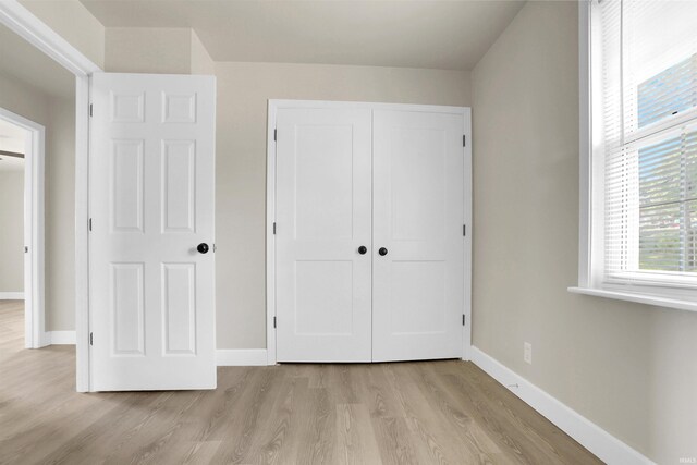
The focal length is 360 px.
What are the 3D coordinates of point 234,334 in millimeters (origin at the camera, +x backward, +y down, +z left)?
(-2938, 829, 922)

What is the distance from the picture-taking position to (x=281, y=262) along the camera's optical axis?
2.95 meters

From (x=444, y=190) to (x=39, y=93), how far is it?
4020 millimetres

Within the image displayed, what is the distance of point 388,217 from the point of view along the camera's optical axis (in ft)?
9.84

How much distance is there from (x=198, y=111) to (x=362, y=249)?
1.55 metres

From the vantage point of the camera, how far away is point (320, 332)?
295 centimetres

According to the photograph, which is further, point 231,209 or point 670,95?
point 231,209

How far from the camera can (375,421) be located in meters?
1.99

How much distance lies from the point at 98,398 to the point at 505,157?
3124 millimetres

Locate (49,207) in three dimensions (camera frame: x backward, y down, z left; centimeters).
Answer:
(-364, -25, 300)

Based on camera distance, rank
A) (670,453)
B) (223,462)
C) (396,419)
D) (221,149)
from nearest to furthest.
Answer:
(670,453) < (223,462) < (396,419) < (221,149)

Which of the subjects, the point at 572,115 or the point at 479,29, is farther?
the point at 479,29

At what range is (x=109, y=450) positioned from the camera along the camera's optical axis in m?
1.72

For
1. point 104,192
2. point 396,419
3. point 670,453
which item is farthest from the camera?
point 104,192

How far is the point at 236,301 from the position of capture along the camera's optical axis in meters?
2.95

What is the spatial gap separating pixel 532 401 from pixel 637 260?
1.07m

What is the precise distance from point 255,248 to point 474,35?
90.4 inches

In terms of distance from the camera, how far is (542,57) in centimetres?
212

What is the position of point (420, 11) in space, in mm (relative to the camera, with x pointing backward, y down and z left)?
(-2342, -1428, -468)

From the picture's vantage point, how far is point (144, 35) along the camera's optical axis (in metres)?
2.51

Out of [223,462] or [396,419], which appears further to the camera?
[396,419]

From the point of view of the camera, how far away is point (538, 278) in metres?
2.16

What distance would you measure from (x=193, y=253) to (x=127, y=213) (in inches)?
19.5
